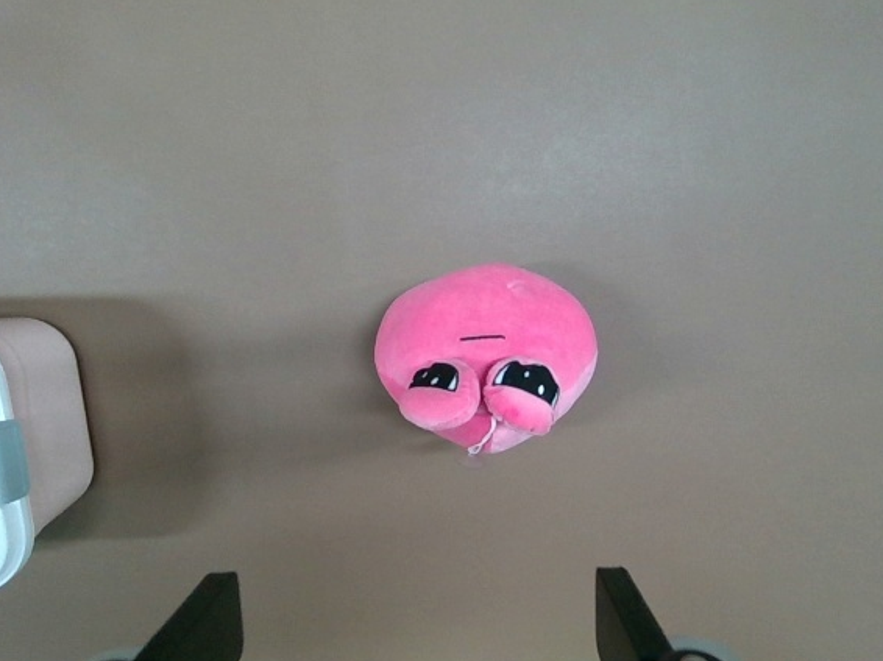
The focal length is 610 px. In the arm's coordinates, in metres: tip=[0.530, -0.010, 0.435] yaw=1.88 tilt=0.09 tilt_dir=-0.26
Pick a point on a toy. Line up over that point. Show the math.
Toy: pixel (489, 346)
Going straight down, the gripper lands at: (457, 375)
Offset right in the picture: about 0.023 m
Offset up in the picture: about 0.014 m
Picture right, in the arm's axes = (cos(yaw), sin(yaw)) = (cos(1.88), sin(1.88)) = (-0.304, 0.953)
Picture up, in the arm's axes = (-sin(yaw), cos(yaw)) = (-0.953, -0.304)
Move = offset right * picture right + offset up * picture up = 0.023 * (-0.304, 0.953) + 0.014 * (-0.953, -0.304) = (-0.020, 0.018) m
Target = tip + move = (0.530, -0.010) + (-0.020, 0.018) = (0.510, 0.008) m
Length of the move = sqrt((-0.020)^2 + 0.018^2) = 0.027 m
Already lined up (within 0.02 m)? 0.027 >= 0.02, so no
